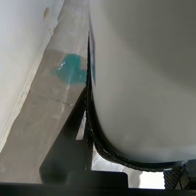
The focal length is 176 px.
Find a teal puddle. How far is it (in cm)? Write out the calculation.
Position in the image: (71, 72)
Edge pixels: (70, 84), (71, 53)
Apparent span = √((71 − 70)² + (84 − 53)²) = 31 px
Real span ≈ 4.8 cm
Depth = focal length × real span / apparent span = 176 × 4.8 / 31 = 27.3 cm
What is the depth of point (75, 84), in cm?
25.3
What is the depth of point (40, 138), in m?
0.231
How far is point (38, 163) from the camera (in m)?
0.227
